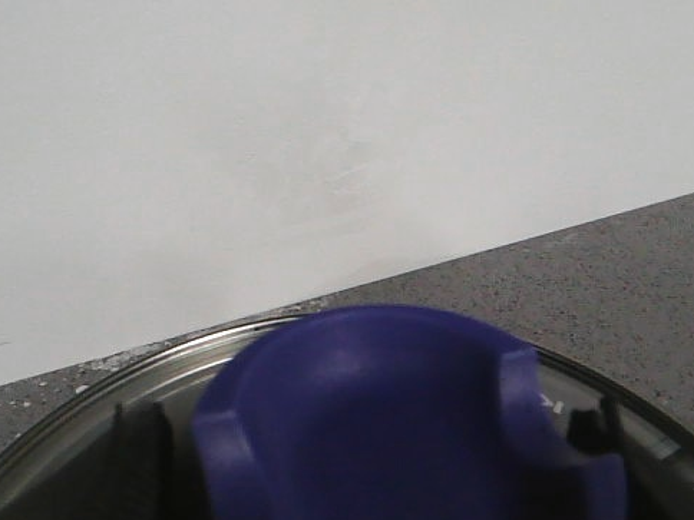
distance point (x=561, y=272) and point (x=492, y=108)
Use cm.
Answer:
Best guess: 11.5 cm.
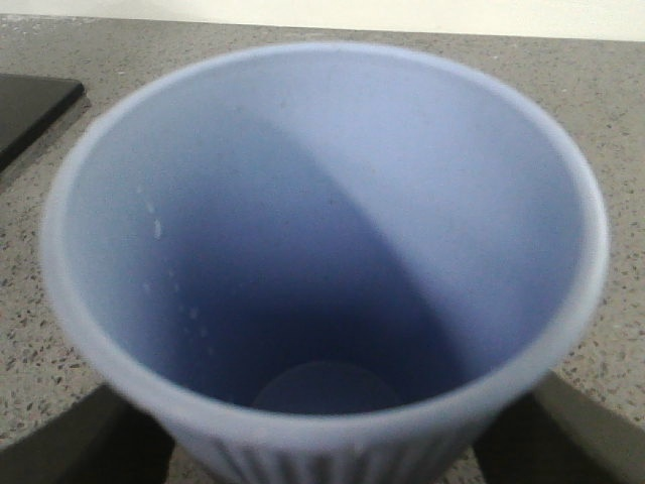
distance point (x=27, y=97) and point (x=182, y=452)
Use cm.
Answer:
Best guess: 28.6 cm.
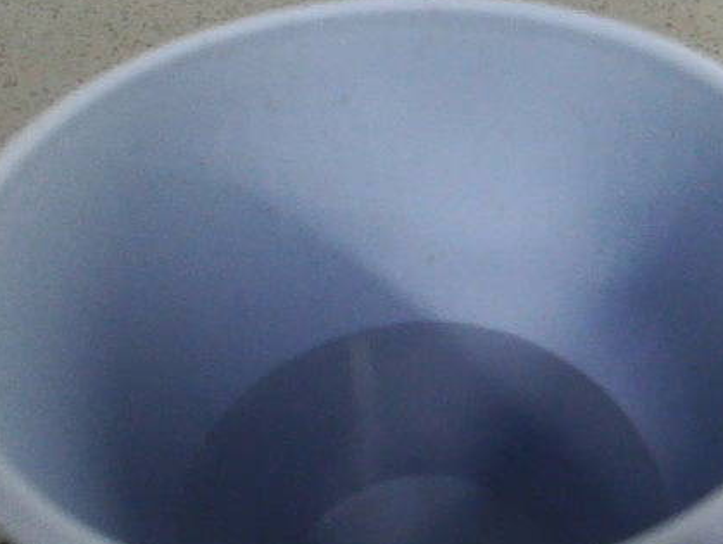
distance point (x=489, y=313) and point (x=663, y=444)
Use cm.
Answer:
Best guess: 3.2 cm.
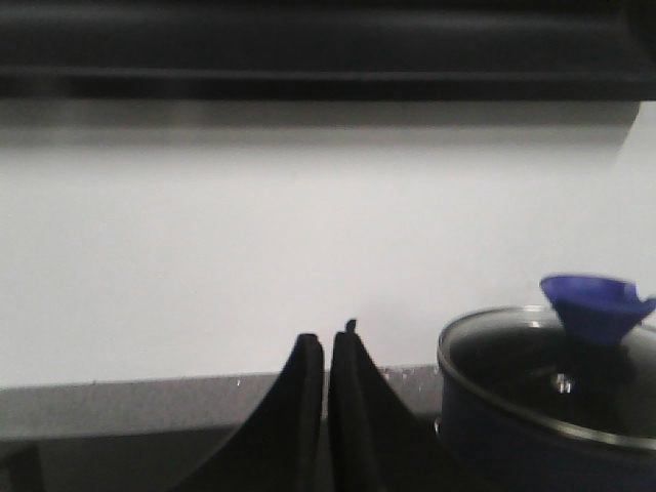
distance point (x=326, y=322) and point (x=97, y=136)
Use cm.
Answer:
Best guess: 29.5 cm.
